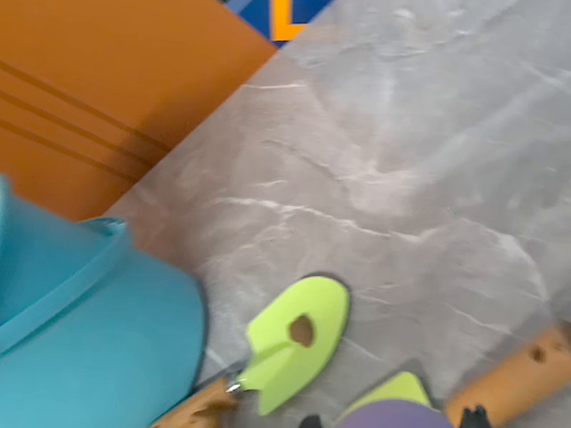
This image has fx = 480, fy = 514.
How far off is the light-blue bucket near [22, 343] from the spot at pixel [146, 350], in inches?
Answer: approx. 3.4 inches
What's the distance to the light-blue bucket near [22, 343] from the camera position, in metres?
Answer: approx. 0.351 metres
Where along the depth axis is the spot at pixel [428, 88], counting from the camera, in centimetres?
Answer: approx. 35.7 centimetres
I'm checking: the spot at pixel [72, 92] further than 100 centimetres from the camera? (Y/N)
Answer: N
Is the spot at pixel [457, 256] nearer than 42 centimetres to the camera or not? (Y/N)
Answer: Y
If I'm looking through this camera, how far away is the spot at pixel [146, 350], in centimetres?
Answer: approx. 41.4 centimetres
